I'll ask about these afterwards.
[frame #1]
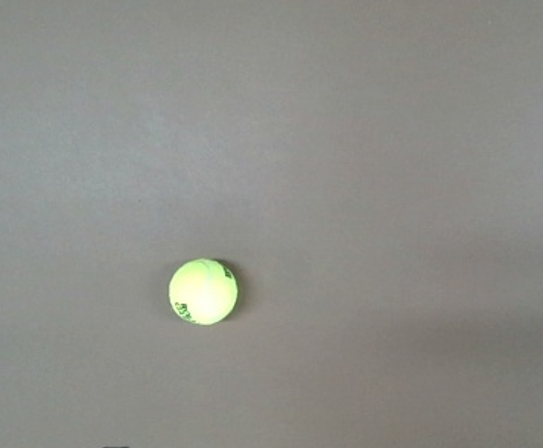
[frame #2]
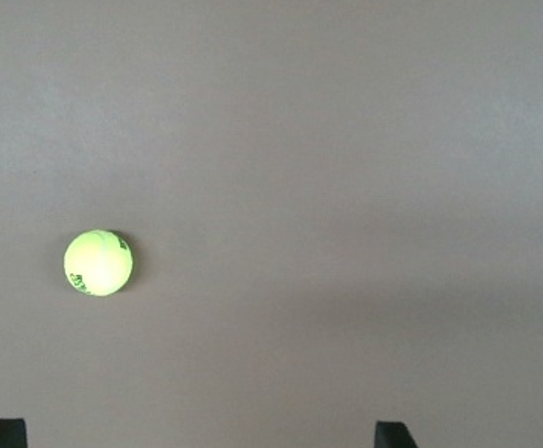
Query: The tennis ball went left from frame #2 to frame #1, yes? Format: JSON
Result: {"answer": "no"}
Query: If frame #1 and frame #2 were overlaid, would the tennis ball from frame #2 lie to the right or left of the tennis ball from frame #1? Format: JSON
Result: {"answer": "left"}
